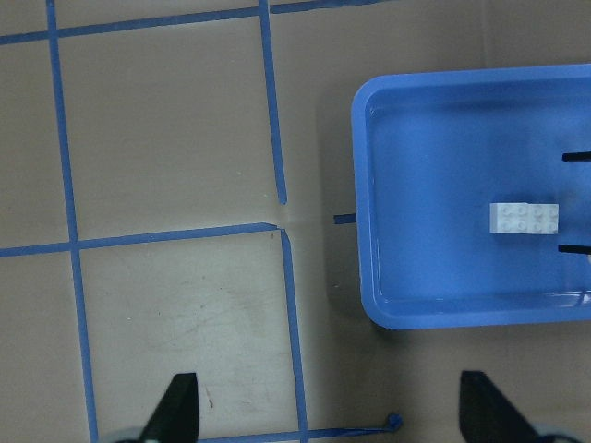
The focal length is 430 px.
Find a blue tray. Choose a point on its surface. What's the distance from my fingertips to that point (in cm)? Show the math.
Where the fingertips would meet: pixel (331, 376), depth ≈ 16.0 cm
Blue tray: pixel (450, 143), depth ≈ 47.3 cm
Forward = object depth - fingertip depth = 47.3 - 16.0 = 31.3 cm
Right of the fingertips ≈ 15.6 cm
Down from the fingertips ≈ -14.6 cm
Straight-line distance = sqrt(forward^2 + right^2 + down^2) = sqrt(31.3^2 + 15.6^2 + (-14.6)^2) = 37.9 cm
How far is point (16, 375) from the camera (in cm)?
49.3
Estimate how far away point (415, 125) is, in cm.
47.3
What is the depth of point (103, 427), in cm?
49.2
